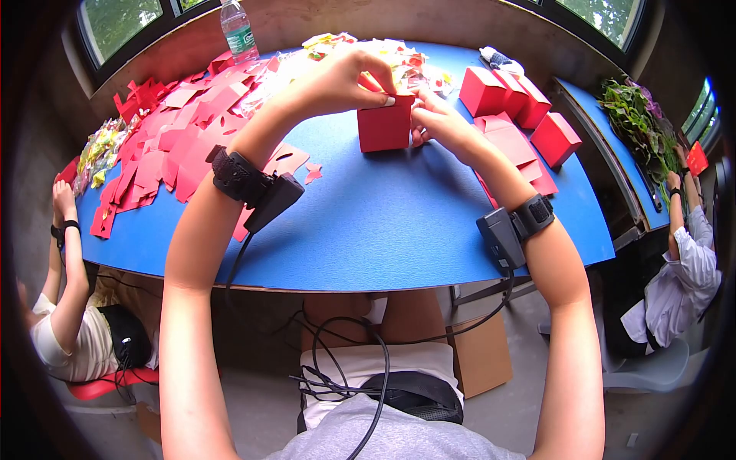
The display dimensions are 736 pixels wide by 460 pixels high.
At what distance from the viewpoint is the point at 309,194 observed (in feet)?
0.946

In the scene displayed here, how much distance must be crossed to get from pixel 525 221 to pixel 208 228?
0.323 m

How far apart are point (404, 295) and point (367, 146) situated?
38.0cm

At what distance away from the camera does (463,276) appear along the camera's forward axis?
24.4 centimetres

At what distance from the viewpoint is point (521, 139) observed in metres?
0.298

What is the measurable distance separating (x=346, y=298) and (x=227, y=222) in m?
0.434

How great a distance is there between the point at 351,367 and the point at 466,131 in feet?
1.565

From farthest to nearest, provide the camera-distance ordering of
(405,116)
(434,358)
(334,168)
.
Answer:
(434,358)
(334,168)
(405,116)

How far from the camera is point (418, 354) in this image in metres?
0.457

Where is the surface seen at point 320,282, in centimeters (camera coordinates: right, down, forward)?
(-5.5, 6.8, 24.3)

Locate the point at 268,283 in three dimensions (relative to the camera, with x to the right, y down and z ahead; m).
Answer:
(-0.116, 0.073, 0.241)

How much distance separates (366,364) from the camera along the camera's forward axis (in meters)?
0.433

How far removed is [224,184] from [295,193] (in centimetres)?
7.2

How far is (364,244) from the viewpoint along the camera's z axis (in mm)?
261

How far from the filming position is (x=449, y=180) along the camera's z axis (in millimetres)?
301

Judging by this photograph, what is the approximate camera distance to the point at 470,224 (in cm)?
27.2

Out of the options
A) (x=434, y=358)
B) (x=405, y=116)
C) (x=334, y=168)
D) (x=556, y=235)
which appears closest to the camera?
(x=556, y=235)

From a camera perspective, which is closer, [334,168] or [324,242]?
[324,242]

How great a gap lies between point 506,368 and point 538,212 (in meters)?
1.055

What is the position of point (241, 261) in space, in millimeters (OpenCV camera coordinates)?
(-155, 51, 249)

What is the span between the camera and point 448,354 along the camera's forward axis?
1.621 ft

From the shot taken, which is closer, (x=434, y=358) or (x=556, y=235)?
(x=556, y=235)

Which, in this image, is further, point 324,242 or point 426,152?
point 426,152
